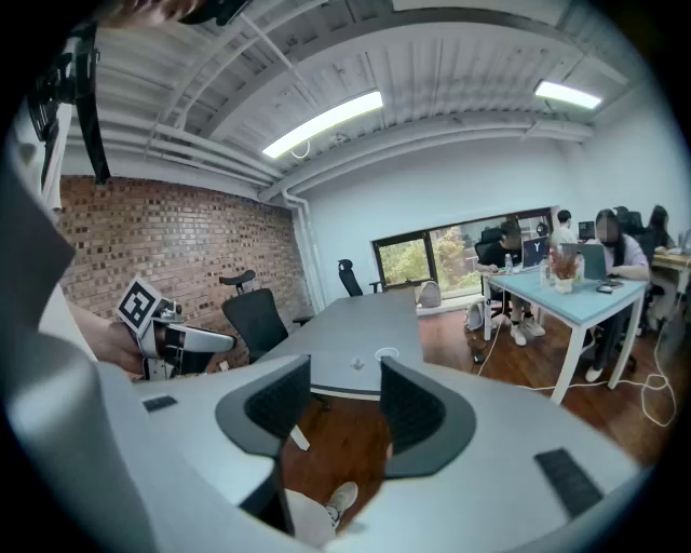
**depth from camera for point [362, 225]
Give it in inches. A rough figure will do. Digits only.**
101

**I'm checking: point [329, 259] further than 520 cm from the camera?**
No.

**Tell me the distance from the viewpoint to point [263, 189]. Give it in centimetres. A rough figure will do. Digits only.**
223

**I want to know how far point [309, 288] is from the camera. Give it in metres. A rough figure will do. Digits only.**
3.04

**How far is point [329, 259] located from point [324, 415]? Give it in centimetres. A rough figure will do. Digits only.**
226

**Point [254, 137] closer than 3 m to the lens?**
Yes.

